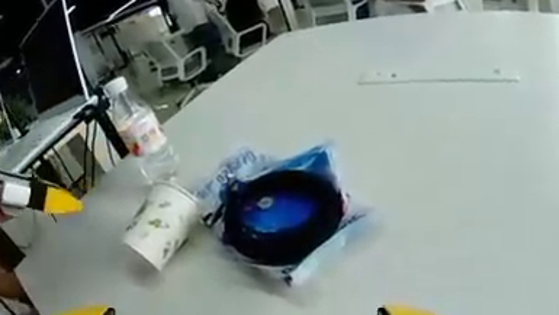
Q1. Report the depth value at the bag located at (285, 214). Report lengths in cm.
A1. 28.3 cm, roughly.

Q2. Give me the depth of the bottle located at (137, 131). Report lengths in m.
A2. I'd say 0.396 m.

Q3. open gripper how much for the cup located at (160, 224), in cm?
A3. My estimate is 5.5 cm.

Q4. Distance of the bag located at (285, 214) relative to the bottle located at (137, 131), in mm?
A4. They're about 234 mm apart.

